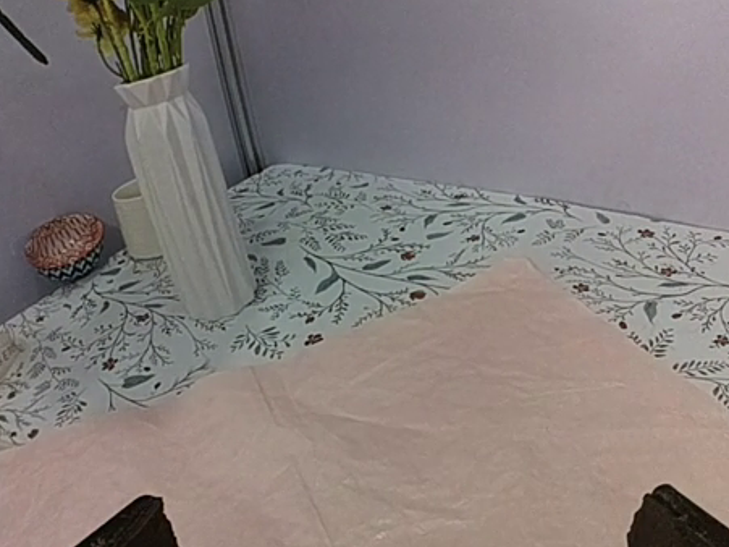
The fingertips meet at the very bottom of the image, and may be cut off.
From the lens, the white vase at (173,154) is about 442 millimetres away.
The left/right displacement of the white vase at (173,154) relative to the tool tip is 191 millimetres to the left.
